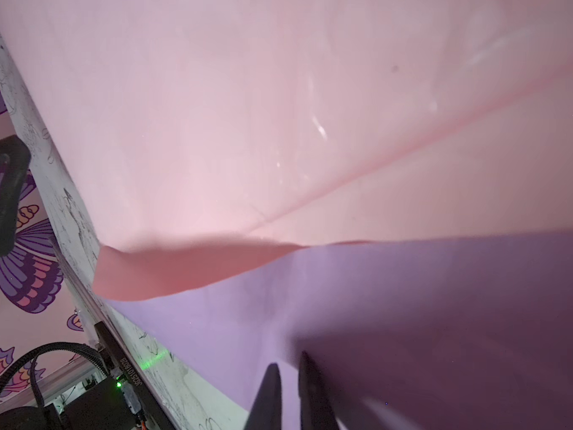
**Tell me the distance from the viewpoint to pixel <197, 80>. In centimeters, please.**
Close to 7.2 cm.

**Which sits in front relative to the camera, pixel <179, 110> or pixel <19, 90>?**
Going with pixel <179, 110>.

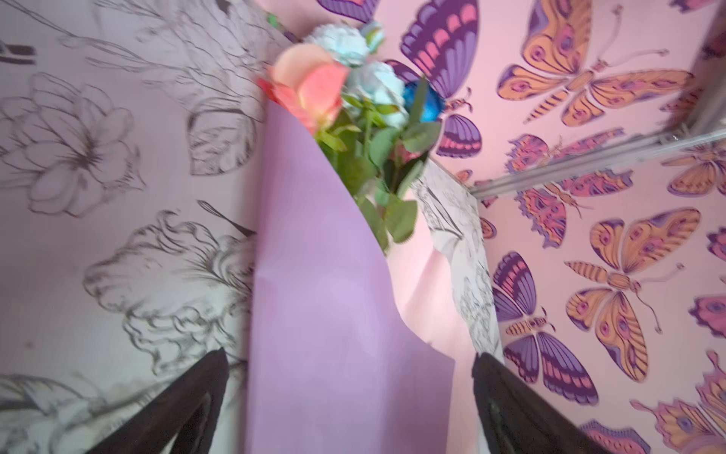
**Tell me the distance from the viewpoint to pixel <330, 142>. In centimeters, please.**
Close to 22.6 cm.

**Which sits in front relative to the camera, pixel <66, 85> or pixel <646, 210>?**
Going with pixel <66, 85>.

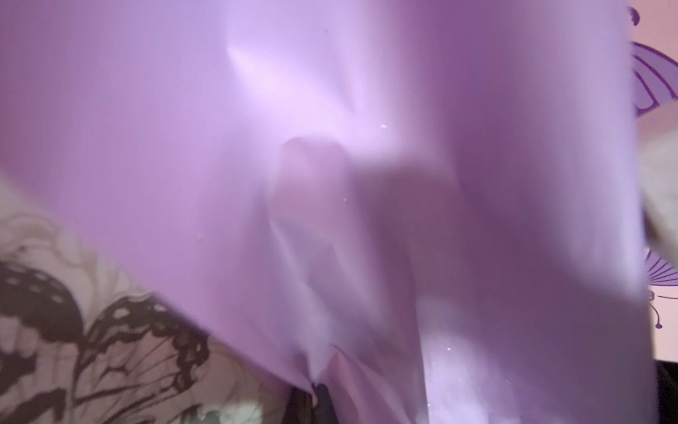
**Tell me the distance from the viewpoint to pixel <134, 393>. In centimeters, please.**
Close to 6.0 cm.

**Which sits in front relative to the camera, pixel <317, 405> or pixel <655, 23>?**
Going with pixel <317, 405>.

